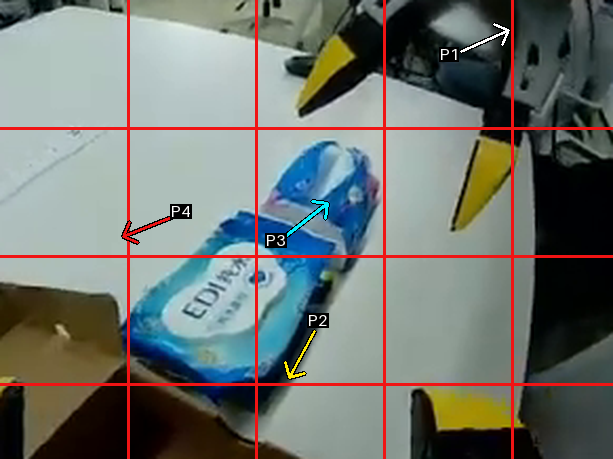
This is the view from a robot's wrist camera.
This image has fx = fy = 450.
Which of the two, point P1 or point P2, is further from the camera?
point P2
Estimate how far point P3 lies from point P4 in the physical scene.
20.3 centimetres
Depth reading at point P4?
41.3 centimetres
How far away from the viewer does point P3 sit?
42.1 centimetres
